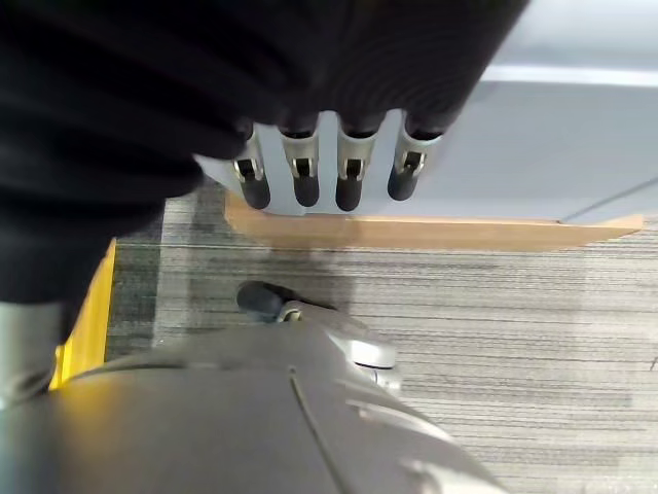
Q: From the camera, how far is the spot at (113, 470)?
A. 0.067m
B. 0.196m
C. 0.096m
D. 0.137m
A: A
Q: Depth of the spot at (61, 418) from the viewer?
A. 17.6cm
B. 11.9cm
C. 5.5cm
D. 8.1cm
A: D
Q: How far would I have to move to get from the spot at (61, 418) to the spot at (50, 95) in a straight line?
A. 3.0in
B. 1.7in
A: A
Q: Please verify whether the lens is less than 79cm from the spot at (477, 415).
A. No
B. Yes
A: B
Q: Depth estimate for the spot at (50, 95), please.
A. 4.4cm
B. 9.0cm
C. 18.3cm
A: A
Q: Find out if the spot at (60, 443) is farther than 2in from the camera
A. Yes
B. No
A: A
